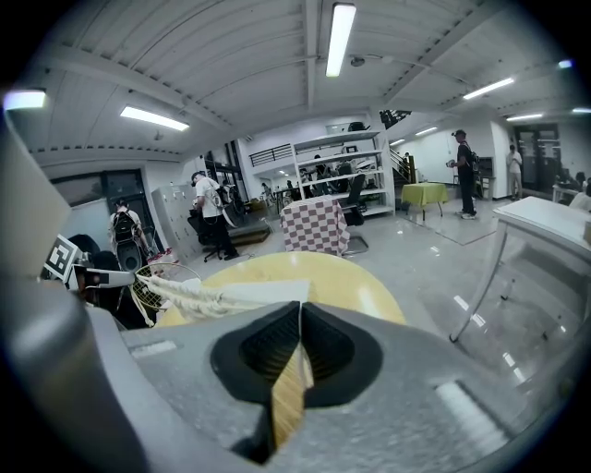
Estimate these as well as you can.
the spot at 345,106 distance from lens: 2.63 meters
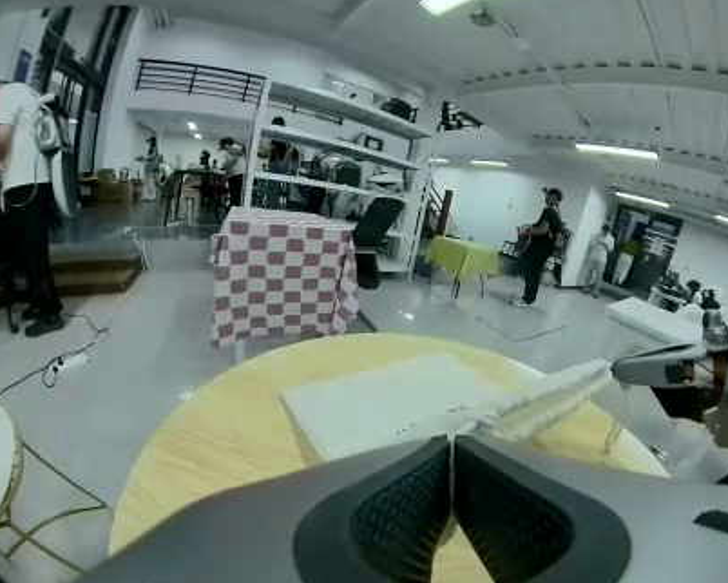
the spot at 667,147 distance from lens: 2.14 meters
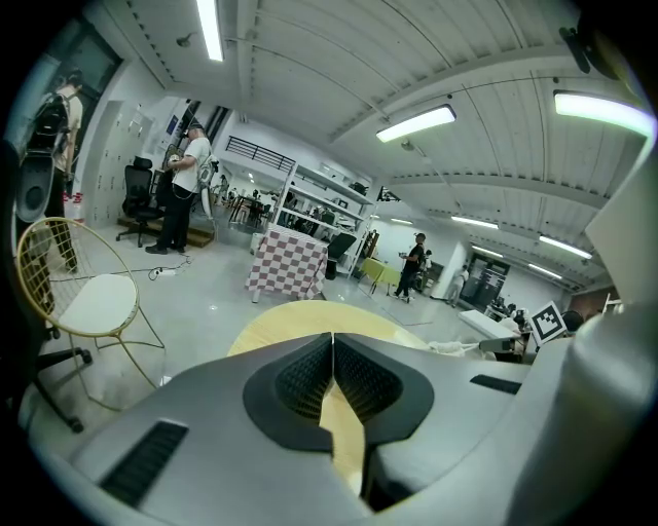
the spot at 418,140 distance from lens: 2.03 meters
